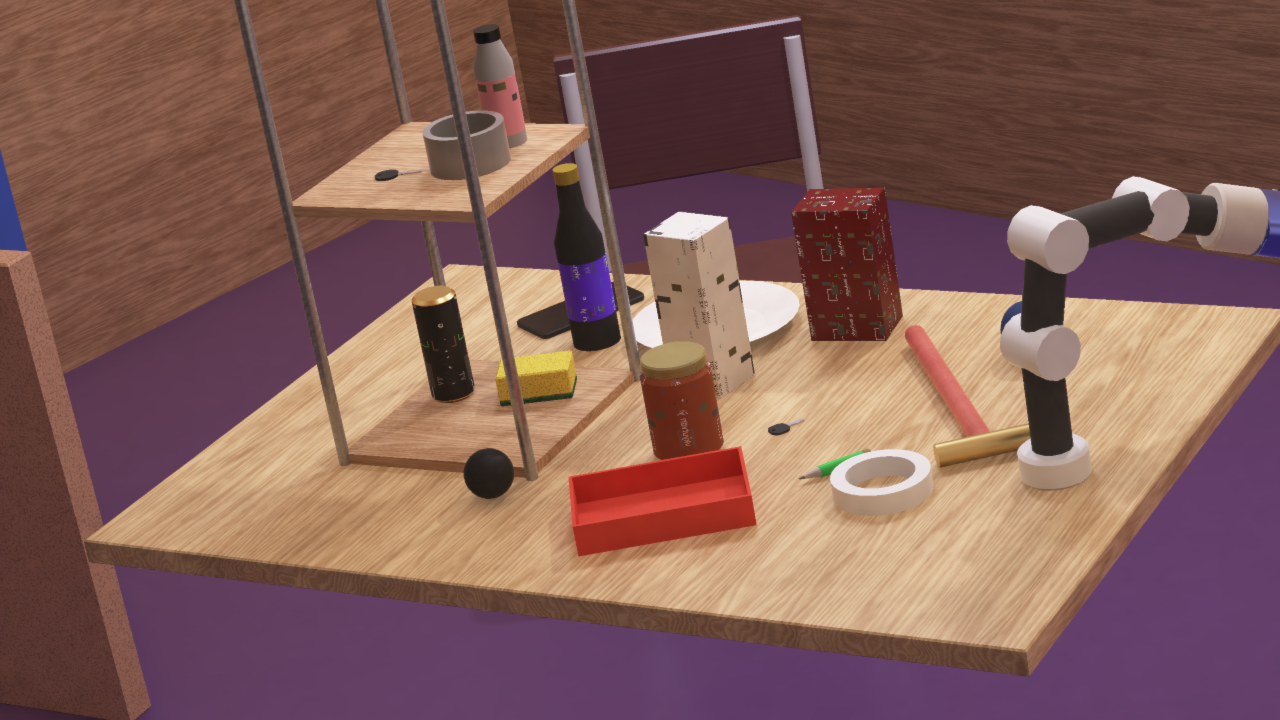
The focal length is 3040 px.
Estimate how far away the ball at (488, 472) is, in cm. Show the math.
Actual size ≈ 5.6 cm
Endpoints: (488, 448), (488, 498)
Size in pixels = 498 - 448 = 50 px
Distance from the camera = focal length * actual size / size in pixels = 3040 * 5.6 / 50 = 340.5 cm
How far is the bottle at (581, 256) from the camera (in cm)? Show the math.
Actual size ≈ 6.0 cm
Endpoints: (557, 261), (605, 252)
Size in pixels = sqrt((605 - 557)^2 + (261 - 252)^2) = 49 px
Distance from the camera = focal length * actual size / size in pixels = 3040 * 6.0 / 49 = 372.2 cm
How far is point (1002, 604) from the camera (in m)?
2.989
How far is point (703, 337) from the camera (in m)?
3.521
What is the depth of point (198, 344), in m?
6.491
